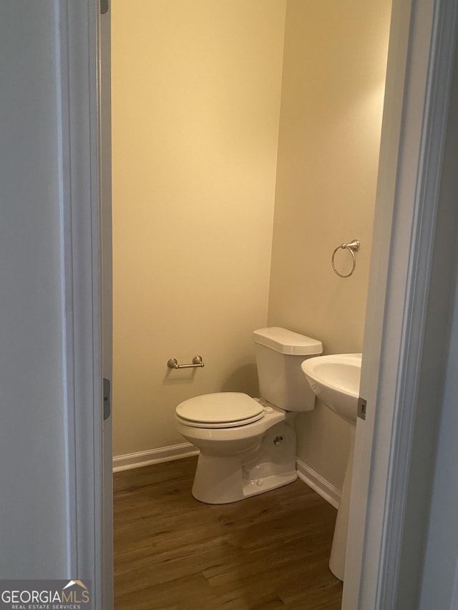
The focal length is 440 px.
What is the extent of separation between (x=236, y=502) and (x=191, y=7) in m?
2.55

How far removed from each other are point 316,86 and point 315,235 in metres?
0.76

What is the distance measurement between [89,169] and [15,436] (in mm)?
467

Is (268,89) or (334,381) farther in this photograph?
(268,89)

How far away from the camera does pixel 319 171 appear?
2268 millimetres

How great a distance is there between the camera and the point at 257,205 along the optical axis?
2.62 metres

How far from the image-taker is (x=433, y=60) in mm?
954

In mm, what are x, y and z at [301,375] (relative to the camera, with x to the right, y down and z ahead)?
(369, 359, 2238)

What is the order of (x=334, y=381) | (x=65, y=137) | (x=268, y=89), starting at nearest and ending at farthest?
(x=65, y=137), (x=334, y=381), (x=268, y=89)

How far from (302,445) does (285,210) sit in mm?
1345

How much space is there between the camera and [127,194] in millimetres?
2273

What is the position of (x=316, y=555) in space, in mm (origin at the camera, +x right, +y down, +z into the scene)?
(371, 1059, 1865)

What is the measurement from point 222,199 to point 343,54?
93 centimetres

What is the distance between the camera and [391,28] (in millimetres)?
1044

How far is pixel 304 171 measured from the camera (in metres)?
2.39

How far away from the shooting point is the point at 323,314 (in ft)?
7.43

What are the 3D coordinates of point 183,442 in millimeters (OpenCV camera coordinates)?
(-275, 830, 2666)

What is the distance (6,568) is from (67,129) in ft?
2.49

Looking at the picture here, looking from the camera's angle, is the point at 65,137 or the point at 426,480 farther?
the point at 426,480

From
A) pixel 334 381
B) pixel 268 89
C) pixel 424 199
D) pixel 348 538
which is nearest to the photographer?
pixel 424 199

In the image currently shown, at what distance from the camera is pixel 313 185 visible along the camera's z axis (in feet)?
7.59

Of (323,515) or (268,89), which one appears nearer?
(323,515)

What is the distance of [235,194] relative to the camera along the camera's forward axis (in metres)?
2.55
